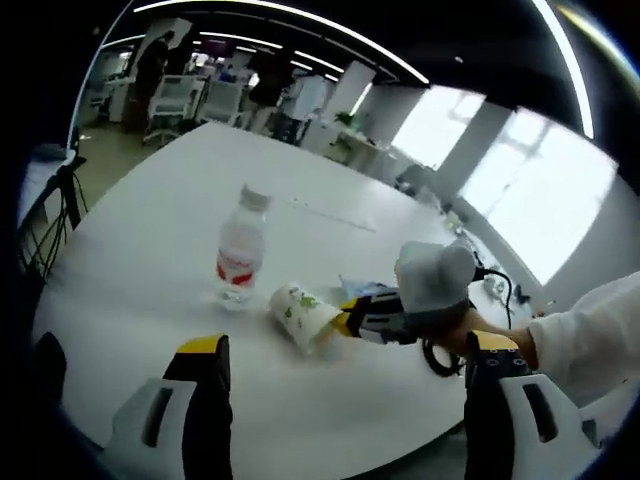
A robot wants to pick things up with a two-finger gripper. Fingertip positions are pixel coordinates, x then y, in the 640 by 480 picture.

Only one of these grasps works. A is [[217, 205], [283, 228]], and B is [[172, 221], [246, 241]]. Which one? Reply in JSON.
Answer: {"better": "A", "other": "misses"}

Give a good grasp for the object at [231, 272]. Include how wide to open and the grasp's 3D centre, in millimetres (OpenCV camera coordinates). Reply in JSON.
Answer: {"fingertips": [[214, 209], [281, 233]], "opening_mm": 70, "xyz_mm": [-86, -24, 181]}

